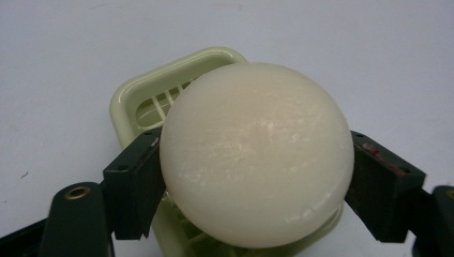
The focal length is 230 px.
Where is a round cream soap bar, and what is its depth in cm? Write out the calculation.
Position in the image: (257, 145)
Endpoints: (161, 155), (352, 155)
Size in the image = 352 - 161 = 191 px
True size ≈ 5.9 cm
Distance from the camera = focal length × true size / size in the image = 230 × 5.9 / 191 = 7.1 cm
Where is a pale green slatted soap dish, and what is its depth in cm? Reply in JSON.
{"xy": [144, 97], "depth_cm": 13.9}
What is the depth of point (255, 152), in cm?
6.7
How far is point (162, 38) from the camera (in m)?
0.194
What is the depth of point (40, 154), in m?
0.147
